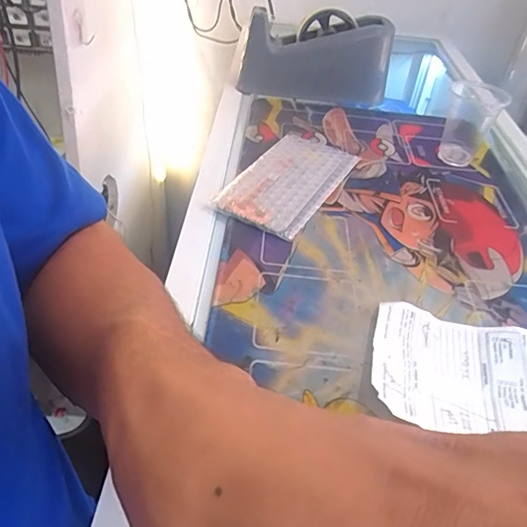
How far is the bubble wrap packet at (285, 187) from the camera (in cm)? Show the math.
Edges: (211, 206), (358, 158)
Real size ≈ 15.7 cm
Size in pixels = √((358 - 211)² + (206 - 158)²) = 155 px
Focal length ≈ 470 px
Distance = focal length · real size / size in pixels = 470 · 15.7 / 155 = 47.6 cm
